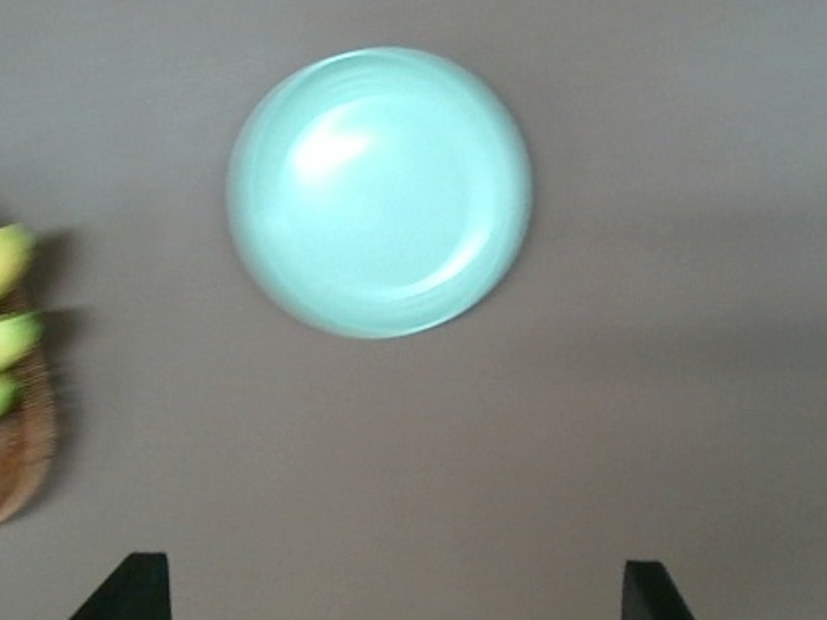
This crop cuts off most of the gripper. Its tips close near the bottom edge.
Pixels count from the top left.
* **left or right from the jaws to the plate seen at (380,179):** left
* **Wrist camera up/down from the gripper's centerline toward the plate seen at (380,179):** up
* **fingertips to the plate seen at (380,179) along approach axis:** 399 mm
